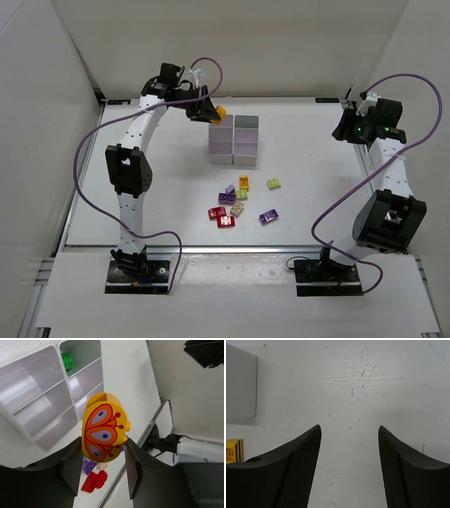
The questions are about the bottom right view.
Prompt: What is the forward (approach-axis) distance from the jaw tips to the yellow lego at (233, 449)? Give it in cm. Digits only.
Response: 8.8

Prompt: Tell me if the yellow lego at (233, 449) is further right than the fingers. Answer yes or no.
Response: No.

